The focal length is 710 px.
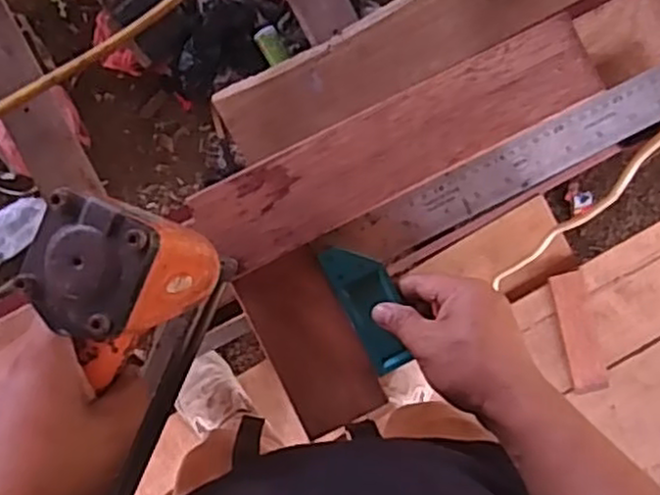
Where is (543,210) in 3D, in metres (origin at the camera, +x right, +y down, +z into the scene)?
(0.388, -0.066, 1.265)

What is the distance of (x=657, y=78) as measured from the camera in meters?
0.52

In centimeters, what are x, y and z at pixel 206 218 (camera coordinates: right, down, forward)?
(-8.5, -2.0, 50.3)

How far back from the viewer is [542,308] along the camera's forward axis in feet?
4.07

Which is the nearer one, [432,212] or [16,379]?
[16,379]

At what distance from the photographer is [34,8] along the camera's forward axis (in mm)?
1966

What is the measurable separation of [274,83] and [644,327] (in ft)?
2.54

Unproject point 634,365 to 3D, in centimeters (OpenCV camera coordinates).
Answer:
(55.2, 21.3, 125.0)

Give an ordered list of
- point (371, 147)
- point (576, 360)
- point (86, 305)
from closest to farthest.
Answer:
point (86, 305) < point (371, 147) < point (576, 360)

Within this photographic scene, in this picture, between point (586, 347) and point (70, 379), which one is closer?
point (70, 379)

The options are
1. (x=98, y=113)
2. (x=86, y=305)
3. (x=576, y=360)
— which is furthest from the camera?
(x=98, y=113)

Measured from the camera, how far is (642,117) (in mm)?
514

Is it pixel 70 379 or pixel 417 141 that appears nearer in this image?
pixel 70 379

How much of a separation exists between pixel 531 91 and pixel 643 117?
0.09 m

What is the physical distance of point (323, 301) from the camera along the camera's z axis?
510 millimetres

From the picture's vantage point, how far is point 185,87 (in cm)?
198.5

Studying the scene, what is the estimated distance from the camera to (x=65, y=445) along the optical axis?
0.33 metres

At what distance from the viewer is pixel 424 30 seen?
3.762 feet

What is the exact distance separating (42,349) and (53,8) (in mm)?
1842

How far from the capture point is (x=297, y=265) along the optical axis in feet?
1.67

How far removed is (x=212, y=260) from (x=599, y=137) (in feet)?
0.98

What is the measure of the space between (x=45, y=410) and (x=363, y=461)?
0.495 feet
